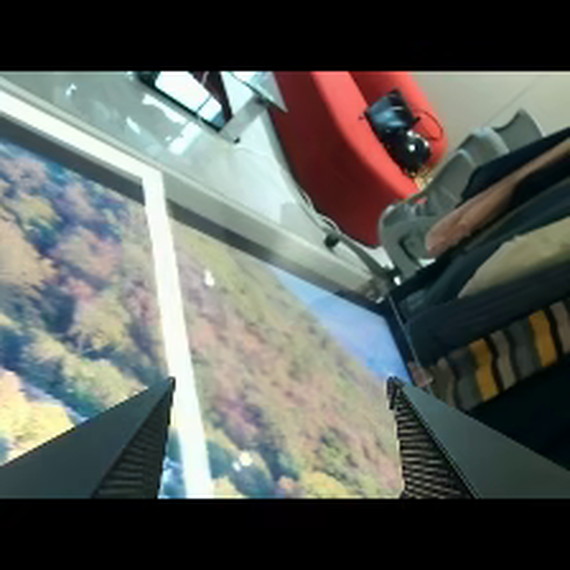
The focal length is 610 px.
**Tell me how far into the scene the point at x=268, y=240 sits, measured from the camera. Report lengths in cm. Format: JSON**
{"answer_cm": 112}

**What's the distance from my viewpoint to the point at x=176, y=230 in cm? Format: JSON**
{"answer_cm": 89}

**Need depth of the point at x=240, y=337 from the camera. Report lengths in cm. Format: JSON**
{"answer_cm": 83}

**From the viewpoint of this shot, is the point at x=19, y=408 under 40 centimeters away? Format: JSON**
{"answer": false}

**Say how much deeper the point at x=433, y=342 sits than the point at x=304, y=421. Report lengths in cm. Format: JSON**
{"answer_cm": 51}

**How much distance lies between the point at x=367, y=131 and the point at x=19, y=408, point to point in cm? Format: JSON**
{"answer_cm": 430}

